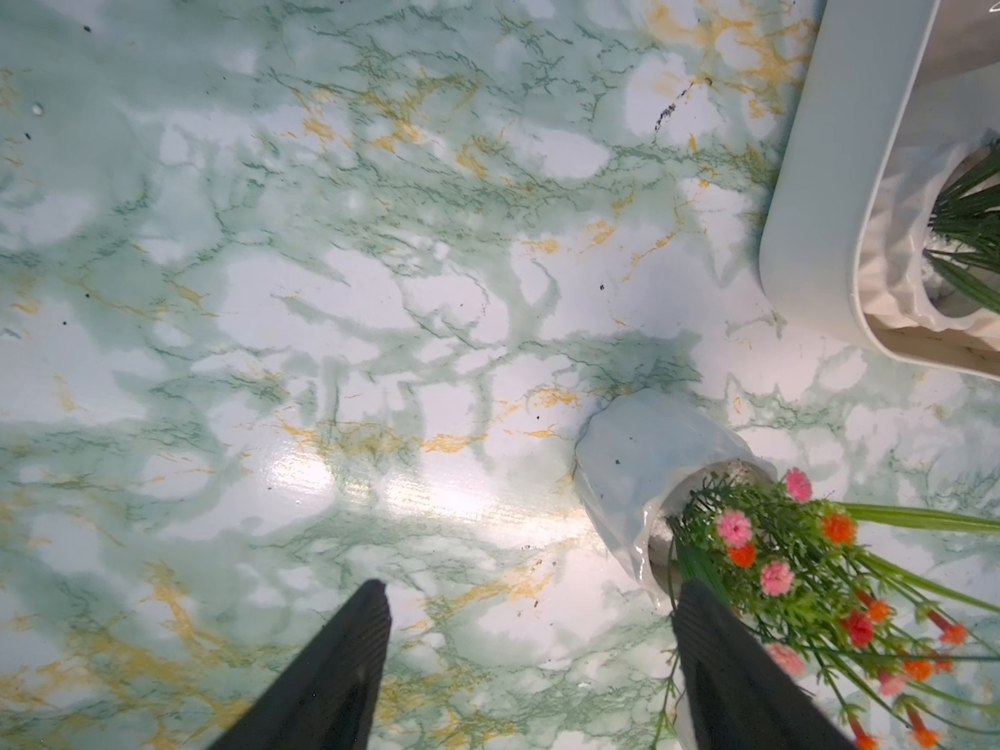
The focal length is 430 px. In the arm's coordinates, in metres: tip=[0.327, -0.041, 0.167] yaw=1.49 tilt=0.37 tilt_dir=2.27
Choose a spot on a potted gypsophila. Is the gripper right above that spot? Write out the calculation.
Potted gypsophila: pixel (813, 592)
Spot straight below the gripper: (450, 398)
Offset right in the picture ≈ 0.099 m
Offset up in the picture ≈ -0.028 m
Picture right, in the arm's axes = (cos(yaw), sin(yaw)) = (cos(1.49), sin(1.49)) = (0.081, 0.997)
Picture up, in the arm's axes = (-sin(yaw), cos(yaw)) = (-0.997, 0.081)
Move = offset right × picture right + offset up × picture up = 0.099 × (0.081, 0.997) + (-0.028) × (-0.997, 0.081) = (0.036, 0.096) m
New position = tip + move = (0.327, -0.041) + (0.036, 0.096) = (0.363, 0.055) m
Distance to move = √(0.036² + 0.096²) = 0.103 m
Lined up (within 0.02 m)? 0.103 ≥ 0.02, so no
